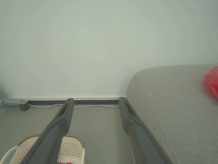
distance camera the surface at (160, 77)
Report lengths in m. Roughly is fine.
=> 0.43 m
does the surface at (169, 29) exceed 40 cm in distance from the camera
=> yes
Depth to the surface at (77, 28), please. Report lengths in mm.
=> 580 mm
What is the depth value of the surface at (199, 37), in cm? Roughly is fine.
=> 60 cm
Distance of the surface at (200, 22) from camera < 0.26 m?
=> no
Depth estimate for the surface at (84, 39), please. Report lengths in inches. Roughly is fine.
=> 24 in
